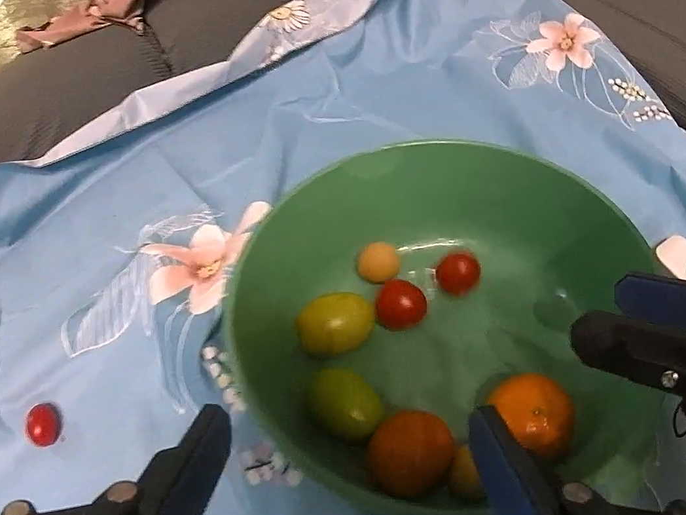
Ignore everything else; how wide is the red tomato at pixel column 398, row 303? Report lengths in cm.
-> 3 cm
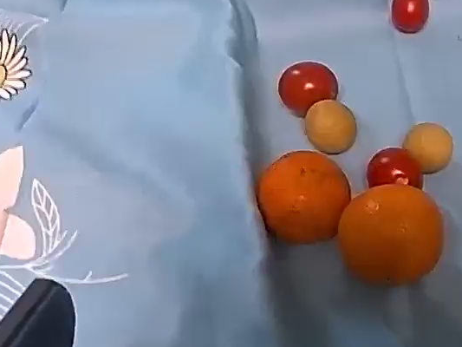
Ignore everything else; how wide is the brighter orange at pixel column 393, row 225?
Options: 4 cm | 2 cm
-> 4 cm
